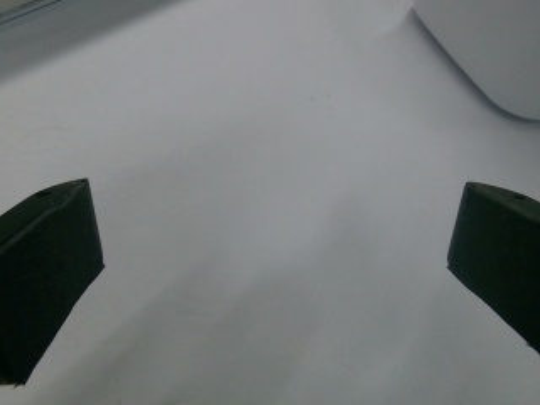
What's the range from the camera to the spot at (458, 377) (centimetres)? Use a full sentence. Relative to the camera, the spot at (458, 377) sits at a depth of 12.1 cm.
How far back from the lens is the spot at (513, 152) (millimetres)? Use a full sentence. In this image, the depth of the spot at (513, 152) is roughly 175 mm.
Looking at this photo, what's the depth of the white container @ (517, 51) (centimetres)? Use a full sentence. The camera is separated from the white container @ (517, 51) by 16.8 cm.
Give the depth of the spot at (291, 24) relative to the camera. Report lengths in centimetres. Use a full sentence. Relative to the camera, the spot at (291, 24) sits at a depth of 21.4 cm.
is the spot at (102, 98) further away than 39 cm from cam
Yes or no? No.
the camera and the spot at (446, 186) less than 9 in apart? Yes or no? Yes.
